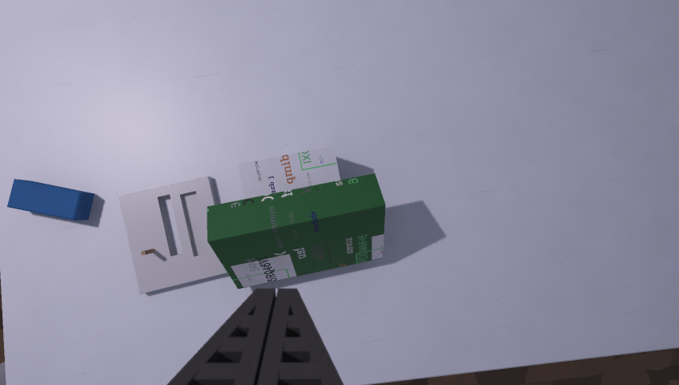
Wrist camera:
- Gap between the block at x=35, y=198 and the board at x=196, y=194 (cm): 2.9
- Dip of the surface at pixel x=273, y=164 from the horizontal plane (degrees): 0
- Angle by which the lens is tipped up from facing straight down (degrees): 5
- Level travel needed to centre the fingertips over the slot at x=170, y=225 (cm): 14.2
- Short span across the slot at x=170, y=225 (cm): 1.3
